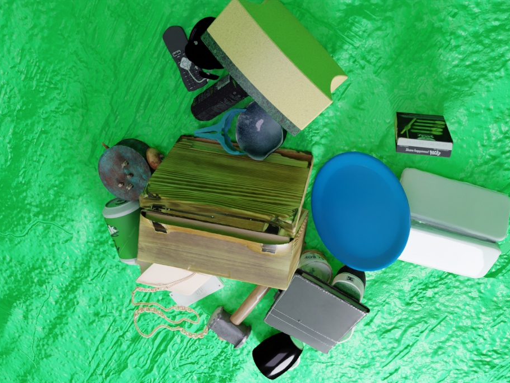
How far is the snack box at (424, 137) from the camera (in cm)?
85.4
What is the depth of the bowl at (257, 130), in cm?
96.2
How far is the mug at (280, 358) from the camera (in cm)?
118.3
